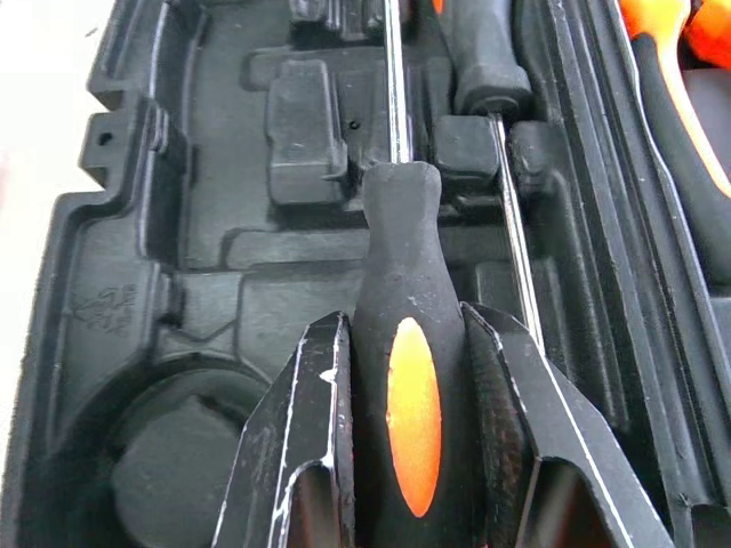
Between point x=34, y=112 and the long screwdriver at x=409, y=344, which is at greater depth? point x=34, y=112
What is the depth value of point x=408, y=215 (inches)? 3.5
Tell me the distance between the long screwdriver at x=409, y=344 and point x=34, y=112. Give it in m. 0.179
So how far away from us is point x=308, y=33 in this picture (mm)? 156
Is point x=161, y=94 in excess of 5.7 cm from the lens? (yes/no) Yes.
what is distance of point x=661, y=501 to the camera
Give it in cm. 8.6
